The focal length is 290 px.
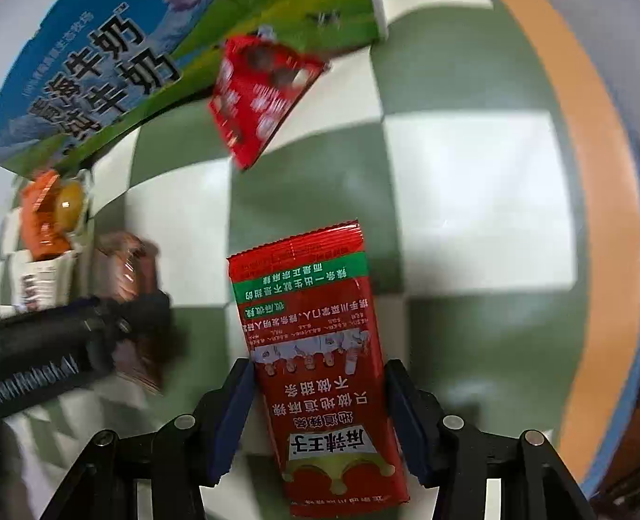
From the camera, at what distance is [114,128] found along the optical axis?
18.9 centimetres

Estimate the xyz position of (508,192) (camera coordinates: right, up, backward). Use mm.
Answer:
(80, 31, -103)

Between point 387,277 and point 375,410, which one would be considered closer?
point 375,410

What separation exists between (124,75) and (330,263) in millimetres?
197

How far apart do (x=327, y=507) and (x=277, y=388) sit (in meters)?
0.060

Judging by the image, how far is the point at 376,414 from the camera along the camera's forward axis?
9.1 cm

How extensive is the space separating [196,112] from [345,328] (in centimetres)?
17.7

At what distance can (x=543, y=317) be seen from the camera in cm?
9.7

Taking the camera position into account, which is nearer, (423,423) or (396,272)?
(423,423)

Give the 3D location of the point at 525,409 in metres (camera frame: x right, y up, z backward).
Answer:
(0.094, -0.064, -0.094)

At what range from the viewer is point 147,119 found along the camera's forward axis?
0.610 ft

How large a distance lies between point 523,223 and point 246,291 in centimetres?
11.8

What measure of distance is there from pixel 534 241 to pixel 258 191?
13.2 cm

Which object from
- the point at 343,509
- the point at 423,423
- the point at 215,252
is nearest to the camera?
the point at 423,423

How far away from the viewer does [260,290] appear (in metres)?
0.104

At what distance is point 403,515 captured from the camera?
10.1cm

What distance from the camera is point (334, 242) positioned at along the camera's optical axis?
0.101 m

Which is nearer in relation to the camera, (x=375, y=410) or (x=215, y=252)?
(x=375, y=410)

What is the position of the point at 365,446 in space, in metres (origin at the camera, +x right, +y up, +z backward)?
(0.017, -0.068, -0.089)

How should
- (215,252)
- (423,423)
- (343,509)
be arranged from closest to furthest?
(423,423), (343,509), (215,252)

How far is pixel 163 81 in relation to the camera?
6.17 inches

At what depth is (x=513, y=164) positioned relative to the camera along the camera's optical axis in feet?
0.335

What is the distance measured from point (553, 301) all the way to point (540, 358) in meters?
0.026
